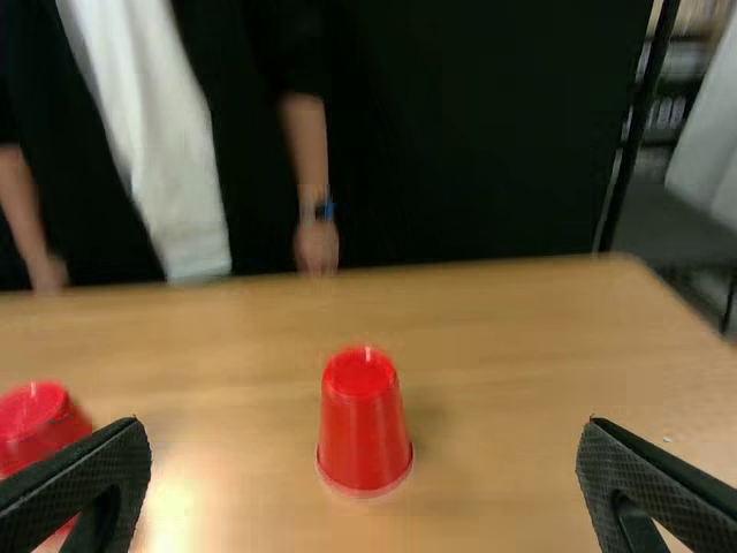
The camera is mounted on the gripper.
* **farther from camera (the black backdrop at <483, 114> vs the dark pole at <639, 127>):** the dark pole
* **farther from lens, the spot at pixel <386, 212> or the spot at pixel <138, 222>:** the spot at pixel <386, 212>
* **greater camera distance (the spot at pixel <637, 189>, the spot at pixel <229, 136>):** the spot at pixel <637, 189>
